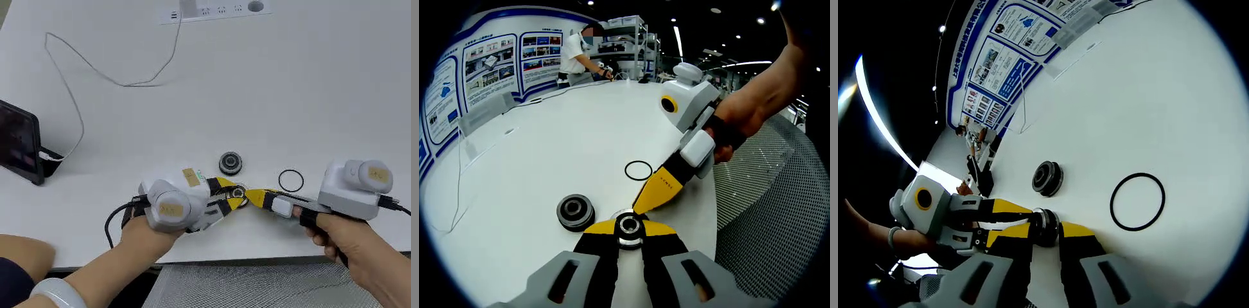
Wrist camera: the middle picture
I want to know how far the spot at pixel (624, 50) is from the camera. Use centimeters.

184.7 centimeters

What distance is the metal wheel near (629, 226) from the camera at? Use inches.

4.7 inches

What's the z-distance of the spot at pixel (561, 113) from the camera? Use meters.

0.447 meters

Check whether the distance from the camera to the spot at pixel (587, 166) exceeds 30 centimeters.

no

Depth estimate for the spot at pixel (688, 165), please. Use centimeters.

11.9 centimeters

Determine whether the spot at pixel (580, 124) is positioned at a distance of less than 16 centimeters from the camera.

no

